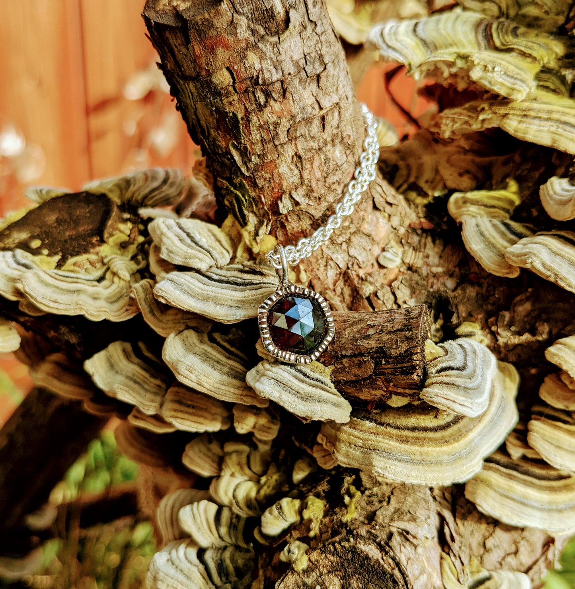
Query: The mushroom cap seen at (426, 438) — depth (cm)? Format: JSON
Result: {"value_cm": 11.4}
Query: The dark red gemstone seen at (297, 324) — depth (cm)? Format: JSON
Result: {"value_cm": 11.8}
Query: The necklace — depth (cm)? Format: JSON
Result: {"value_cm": 11.9}
